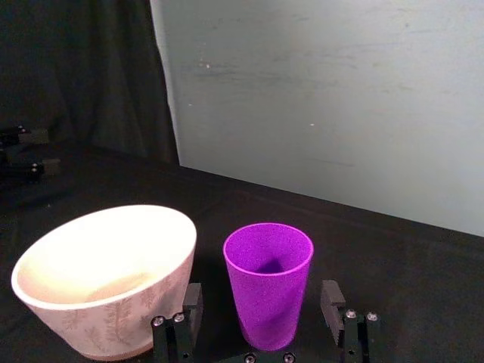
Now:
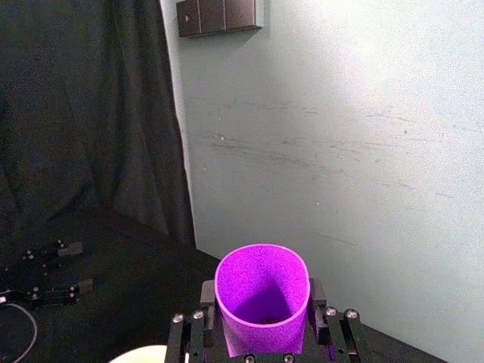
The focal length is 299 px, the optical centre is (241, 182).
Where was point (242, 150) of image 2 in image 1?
[229, 76]
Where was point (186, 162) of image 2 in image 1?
[170, 98]
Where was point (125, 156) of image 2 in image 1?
[102, 87]
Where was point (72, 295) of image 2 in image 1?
[34, 170]
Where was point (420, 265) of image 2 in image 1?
[422, 177]
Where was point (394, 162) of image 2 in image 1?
[394, 62]
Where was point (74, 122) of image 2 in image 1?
[41, 43]
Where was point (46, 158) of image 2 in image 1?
[11, 82]
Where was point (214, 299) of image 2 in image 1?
on the gripper
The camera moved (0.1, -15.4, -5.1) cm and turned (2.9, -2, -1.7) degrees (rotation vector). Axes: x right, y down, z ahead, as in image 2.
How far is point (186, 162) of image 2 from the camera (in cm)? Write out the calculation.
Match in image 1: (170, 98)
Lens distortion: small
With the camera's turn undone = (170, 98) rotated by (-2.9, 2, 1.7) degrees = (184, 113)
Shift in y = 113 - 162 = -49 px
Pixels from centre = 113 - 182 = -69 px
Depth = (focal length * move down - pixels from centre * move ahead) / shift = (299 * (-15.4) - (-69) * (-5.1)) / (-49) = (-4604.6 - 351.9) / (-49) = -4956.5 / (-49) = 101.2 cm
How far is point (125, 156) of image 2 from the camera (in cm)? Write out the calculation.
Match in image 1: (102, 87)
Lens distortion: small
With the camera's turn undone = (102, 87) rotated by (-2.9, 2, 1.7) degrees = (119, 101)
Shift in y = 101 - 156 = -55 px
Pixels from centre = 101 - 182 = -81 px
Depth = (focal length * move down - pixels from centre * move ahead) / shift = (299 * (-15.4) - (-81) * (-5.1)) / (-55) = (-4604.6 - 413.1) / (-55) = -5017.7 / (-55) = 91.2 cm
